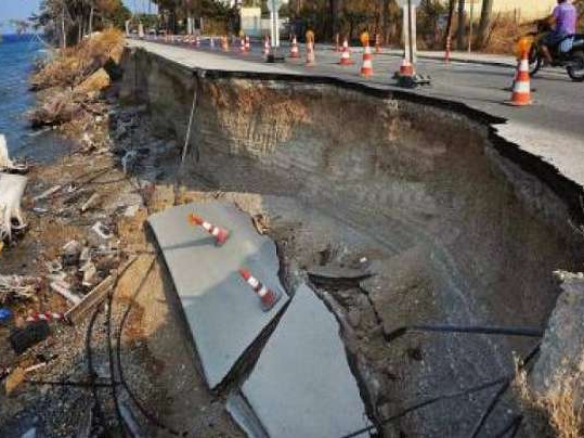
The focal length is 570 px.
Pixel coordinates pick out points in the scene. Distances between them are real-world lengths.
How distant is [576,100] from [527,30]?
18083 mm

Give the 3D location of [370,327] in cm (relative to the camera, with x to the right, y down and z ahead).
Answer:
(94, 132, 691)

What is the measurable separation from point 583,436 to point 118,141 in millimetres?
19993

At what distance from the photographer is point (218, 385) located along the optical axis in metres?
6.58

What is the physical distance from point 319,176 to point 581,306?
7.84 metres

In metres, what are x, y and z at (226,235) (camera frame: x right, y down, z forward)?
(-1.09, 0.28, 9.54)

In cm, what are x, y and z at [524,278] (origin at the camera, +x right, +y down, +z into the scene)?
(224, 57, 553)

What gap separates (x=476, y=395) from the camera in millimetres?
5413

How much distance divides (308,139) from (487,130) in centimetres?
424

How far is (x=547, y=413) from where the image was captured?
109 inches

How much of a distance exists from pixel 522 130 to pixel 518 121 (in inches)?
23.6

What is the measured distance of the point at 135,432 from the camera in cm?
649

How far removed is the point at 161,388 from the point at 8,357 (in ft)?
9.47

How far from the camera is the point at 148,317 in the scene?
28.7 feet

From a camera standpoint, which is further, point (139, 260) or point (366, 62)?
point (366, 62)

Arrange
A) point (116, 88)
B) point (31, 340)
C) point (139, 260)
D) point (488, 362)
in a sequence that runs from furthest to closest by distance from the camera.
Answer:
1. point (116, 88)
2. point (139, 260)
3. point (31, 340)
4. point (488, 362)

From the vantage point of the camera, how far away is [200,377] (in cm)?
702

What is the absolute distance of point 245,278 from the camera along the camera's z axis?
7.95 m

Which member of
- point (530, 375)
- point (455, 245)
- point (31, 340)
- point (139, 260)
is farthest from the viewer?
point (139, 260)

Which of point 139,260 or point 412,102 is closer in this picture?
point 412,102

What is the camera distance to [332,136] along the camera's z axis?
10329mm

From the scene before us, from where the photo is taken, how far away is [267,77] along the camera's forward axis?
11.8m
